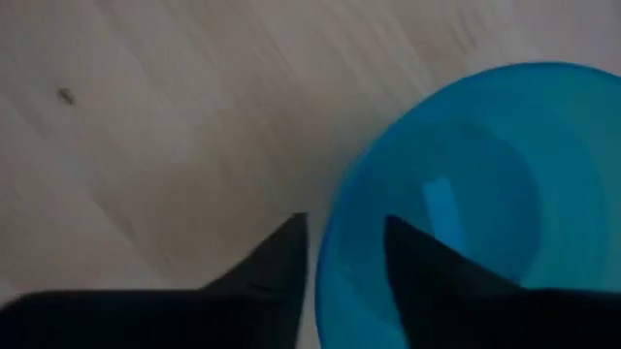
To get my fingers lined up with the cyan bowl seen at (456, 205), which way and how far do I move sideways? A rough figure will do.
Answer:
right 2in
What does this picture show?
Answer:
A blurry, dim view of a round blue dish on a pale wood-like surface, with two dark gripper fingers at the bottom edge.
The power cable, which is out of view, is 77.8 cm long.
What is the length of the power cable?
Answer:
The power cable is 77.8 cm long.
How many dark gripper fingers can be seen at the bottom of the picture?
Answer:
Two
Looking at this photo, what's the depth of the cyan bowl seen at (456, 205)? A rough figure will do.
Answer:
~5in
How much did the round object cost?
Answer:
I can't tell its price from the photo.
